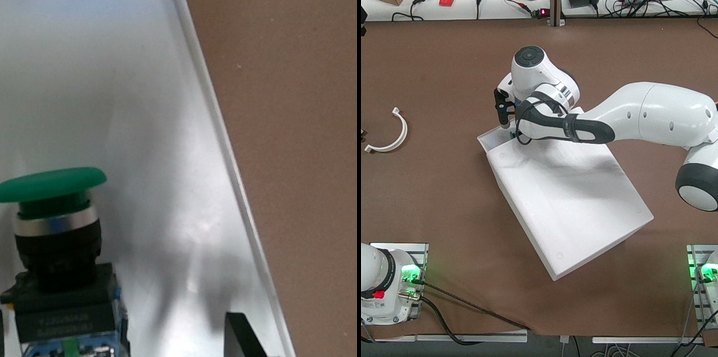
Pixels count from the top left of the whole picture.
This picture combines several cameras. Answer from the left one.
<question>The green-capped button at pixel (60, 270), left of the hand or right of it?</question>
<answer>Left</answer>
